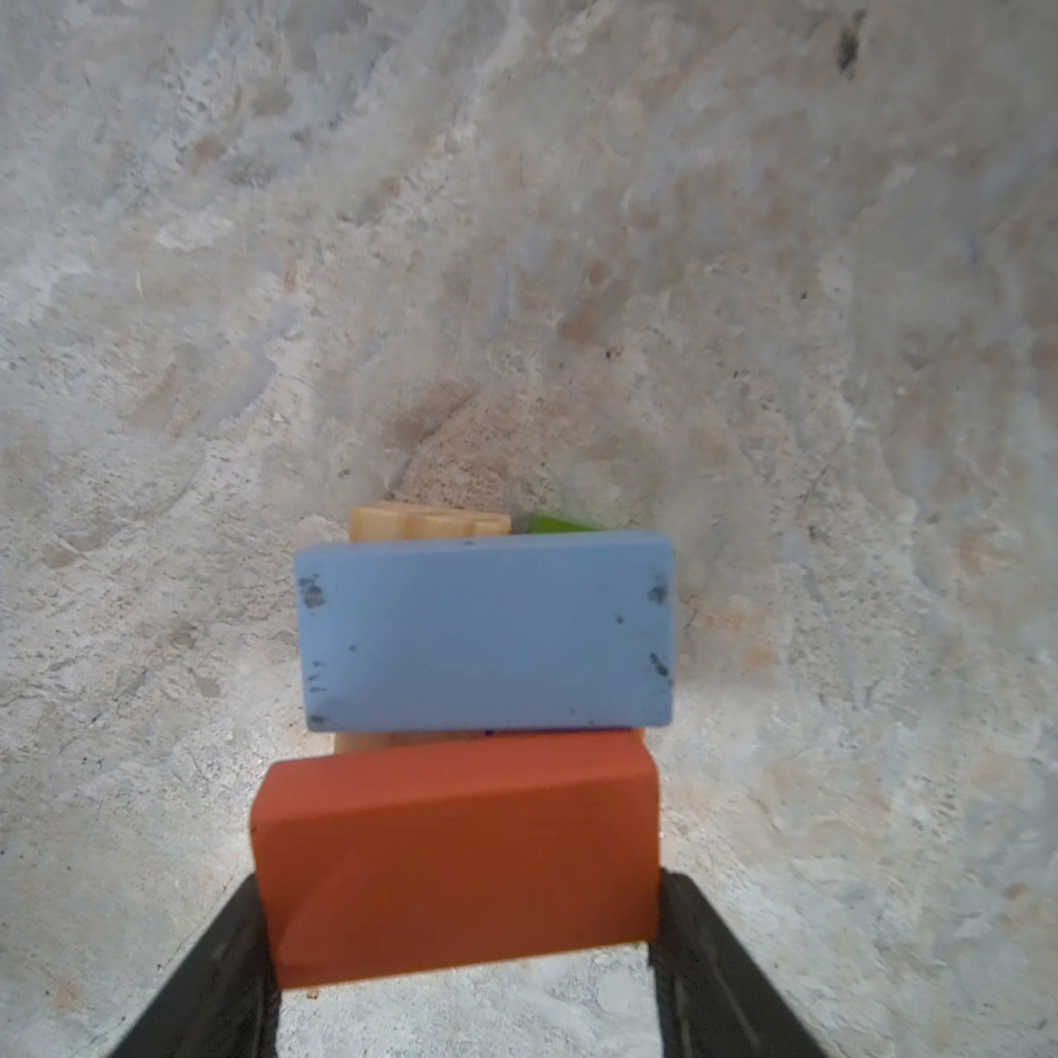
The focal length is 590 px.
1. If you cropped rows off the top of the photo one at a time, which of the blue block at (491,633) or the orange-red block at (450,853) would disappear first?
the blue block
2. If you index the photo as a matrix with rows counted from the top, does the blue block at (491,633) sit in a later row than the orange-red block at (450,853)?
no
